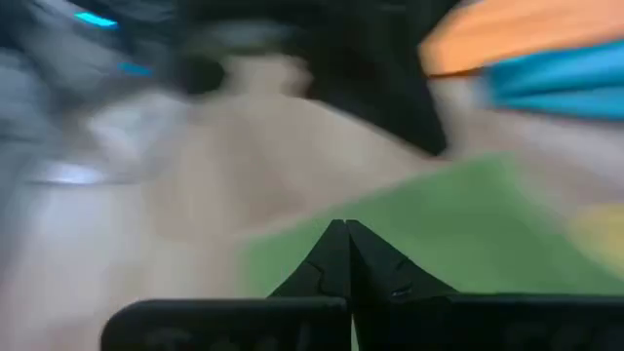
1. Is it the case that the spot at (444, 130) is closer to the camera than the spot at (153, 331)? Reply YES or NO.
NO
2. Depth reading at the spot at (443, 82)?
31.5 cm
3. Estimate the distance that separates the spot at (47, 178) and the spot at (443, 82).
42.3 cm
